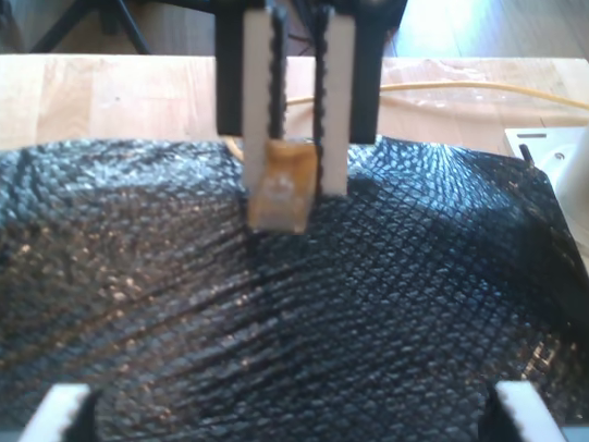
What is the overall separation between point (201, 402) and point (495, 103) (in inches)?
16.31

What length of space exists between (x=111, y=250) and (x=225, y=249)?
6.7 centimetres

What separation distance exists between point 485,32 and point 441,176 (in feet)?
5.200

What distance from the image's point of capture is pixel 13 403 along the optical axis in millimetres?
351

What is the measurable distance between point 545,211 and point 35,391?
13.80 inches

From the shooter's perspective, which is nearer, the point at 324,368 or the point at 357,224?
the point at 324,368

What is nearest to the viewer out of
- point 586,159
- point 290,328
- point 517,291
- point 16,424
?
point 16,424

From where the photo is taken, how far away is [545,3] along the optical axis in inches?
79.46

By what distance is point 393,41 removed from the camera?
1836 mm

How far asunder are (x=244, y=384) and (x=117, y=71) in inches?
13.53

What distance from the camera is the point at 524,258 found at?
17.19 inches

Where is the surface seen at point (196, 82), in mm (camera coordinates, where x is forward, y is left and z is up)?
(599, 88, 124)

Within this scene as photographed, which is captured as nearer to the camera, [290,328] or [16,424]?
[16,424]

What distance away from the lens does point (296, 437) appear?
0.355 m

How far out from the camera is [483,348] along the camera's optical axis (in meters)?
0.394

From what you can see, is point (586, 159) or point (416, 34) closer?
point (586, 159)

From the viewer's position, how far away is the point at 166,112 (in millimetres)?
573

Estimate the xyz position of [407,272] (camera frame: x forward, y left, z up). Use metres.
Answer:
(0.414, -0.071, -0.032)

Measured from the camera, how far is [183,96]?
0.586 m

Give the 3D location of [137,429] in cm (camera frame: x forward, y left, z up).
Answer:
(34.8, 8.1, -10.8)

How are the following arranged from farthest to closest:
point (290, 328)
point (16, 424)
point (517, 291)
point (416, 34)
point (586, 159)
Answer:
point (416, 34) > point (586, 159) > point (517, 291) > point (290, 328) > point (16, 424)

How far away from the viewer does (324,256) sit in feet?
1.358

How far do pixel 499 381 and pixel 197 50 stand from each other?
1.421 metres
